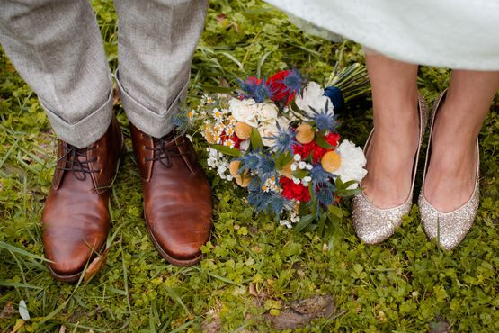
(1) What's the range from the camera to the gold glitter flat shoe located at [454, 218] in metres?
Solution: 1.207 m
(2) How much distance separates the camera from the brown leather boot located at [80, 203] in metres?
Solution: 1.224 m
(3) How far is the bridal bouquet from me, looking through this camera in metres?
Solution: 1.128 m
(4) What's the distance to the surface at [280, 296] from the camera position in metres?
Solution: 1.183 m
